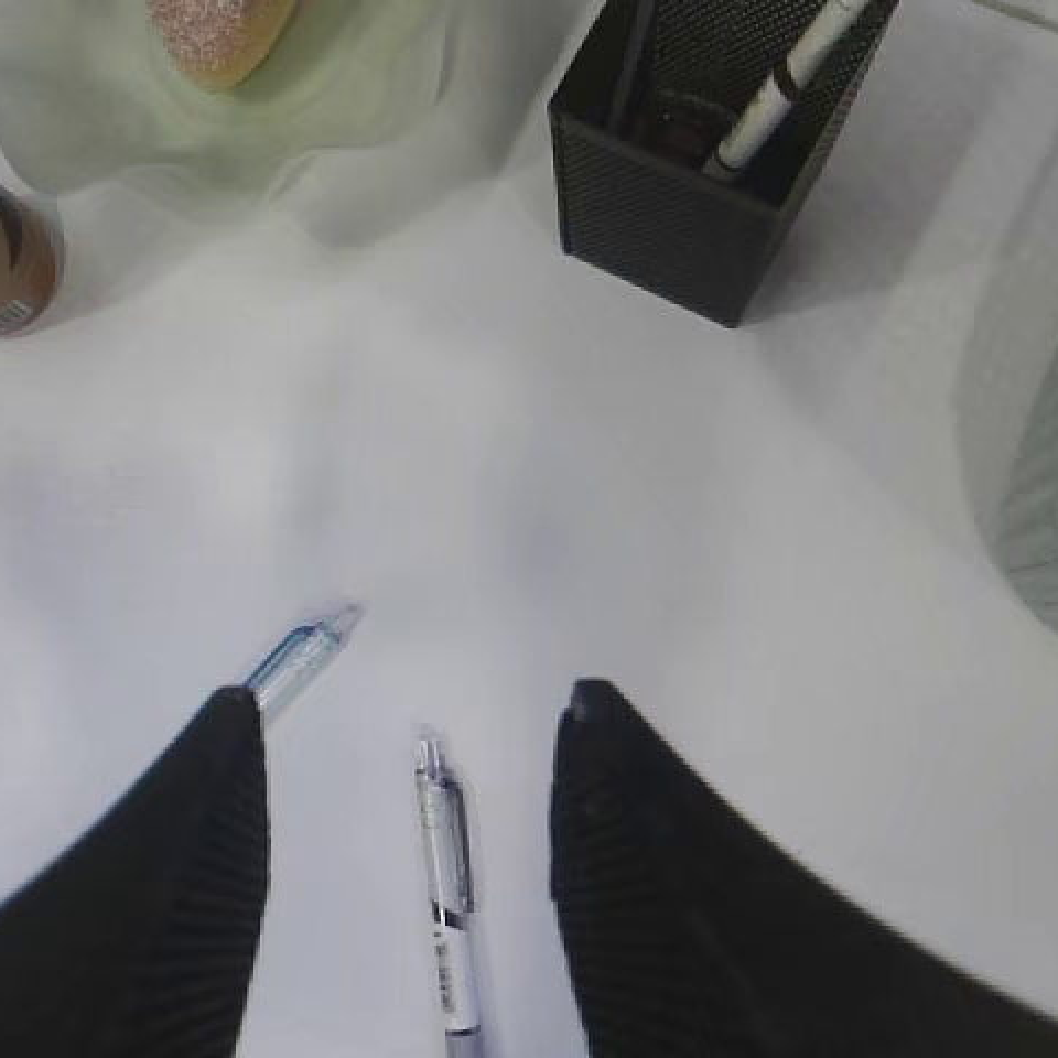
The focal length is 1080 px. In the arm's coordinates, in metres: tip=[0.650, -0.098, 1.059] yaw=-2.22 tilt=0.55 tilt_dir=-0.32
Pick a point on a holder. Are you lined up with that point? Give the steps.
Holder: pixel (686, 236)
Spot straight below the gripper: (539, 620)
Offset right in the image ≈ 0.052 m
Offset up in the image ≈ 0.121 m
Image right, in the arm's axes = (cos(yaw), sin(yaw)) = (cos(-2.22), sin(-2.22)) = (-0.605, -0.797)
Image up, in the arm's axes = (-sin(yaw), cos(yaw)) = (0.797, -0.605)
Move = offset right * image right + offset up * image up = 0.052 * (-0.605, -0.797) + 0.121 * (0.797, -0.605) = (0.065, -0.115) m
New position = tip + move = (0.650, -0.098) + (0.065, -0.115) = (0.715, -0.213) m
Length of the move = sqrt(0.065^2 + (-0.115)^2) = 0.132 m
Lined up (within 0.02 m)? 0.132 >= 0.02, so no
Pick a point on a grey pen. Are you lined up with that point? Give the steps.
Grey pen: pixel (437, 783)
Spot straight below the gripper: (539, 620)
Offset right in the image ≈ -0.036 m
Offset up in the image ≈ -0.056 m
Image right, in the arm's axes = (cos(yaw), sin(yaw)) = (cos(-2.22), sin(-2.22)) = (-0.605, -0.797)
Image up, in the arm's axes = (-sin(yaw), cos(yaw)) = (0.797, -0.605)
Move = offset right * image right + offset up * image up = -0.036 * (-0.605, -0.797) + (-0.056) * (0.797, -0.605) = (-0.023, 0.063) m
New position = tip + move = (0.650, -0.098) + (-0.023, 0.063) = (0.627, -0.035) m
Length of the move = sqrt((-0.023)^2 + 0.063^2) = 0.067 m
Lined up (within 0.02 m)? 0.067 >= 0.02, so no
